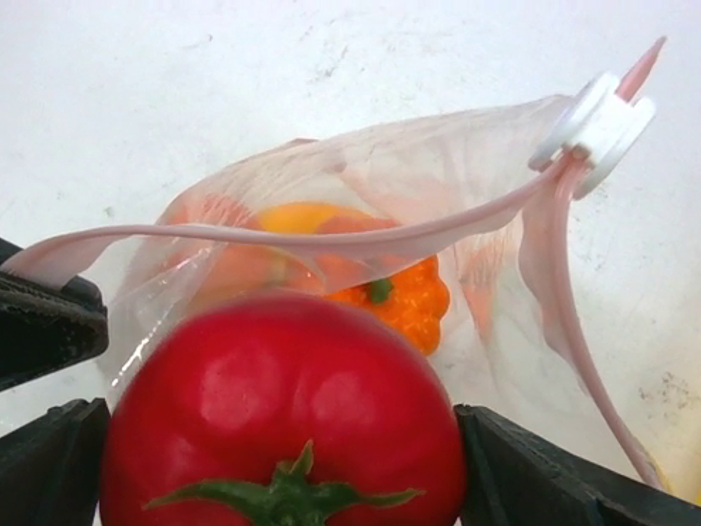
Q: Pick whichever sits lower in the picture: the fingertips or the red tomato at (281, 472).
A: the red tomato at (281, 472)
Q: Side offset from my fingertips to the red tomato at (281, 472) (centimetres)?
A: 0.2 cm right
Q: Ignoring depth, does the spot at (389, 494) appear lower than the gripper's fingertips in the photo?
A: yes
